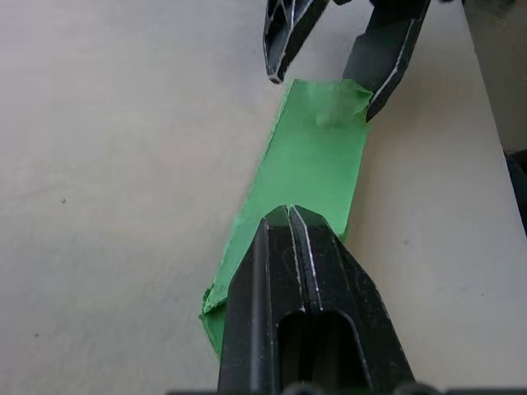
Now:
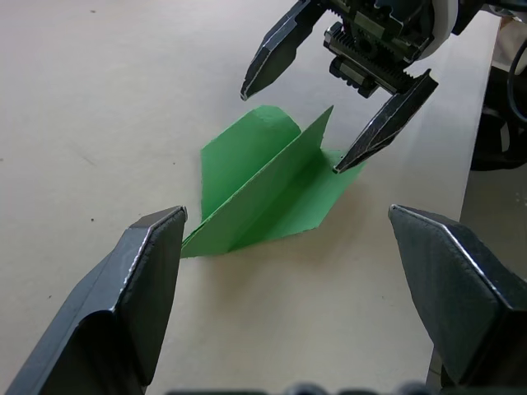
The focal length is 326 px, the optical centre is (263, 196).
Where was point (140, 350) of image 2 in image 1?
on the gripper
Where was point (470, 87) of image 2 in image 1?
out of view
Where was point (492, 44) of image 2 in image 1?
out of view
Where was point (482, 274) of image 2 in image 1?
on the gripper
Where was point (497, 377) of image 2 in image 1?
on the gripper
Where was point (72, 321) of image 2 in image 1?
on the gripper
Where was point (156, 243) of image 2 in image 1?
on the gripper
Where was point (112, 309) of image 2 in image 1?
on the gripper
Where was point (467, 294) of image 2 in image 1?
on the gripper
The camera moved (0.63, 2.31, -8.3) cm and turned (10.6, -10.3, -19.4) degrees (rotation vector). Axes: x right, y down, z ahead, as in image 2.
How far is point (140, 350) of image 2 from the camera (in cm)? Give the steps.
Match in image 1: it moves with the camera, so can't triangulate
Depth by eye ≈ 6.5 cm
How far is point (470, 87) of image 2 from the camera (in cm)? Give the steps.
Match in image 1: out of view, so can't triangulate
Depth by eye ≈ 32.0 cm
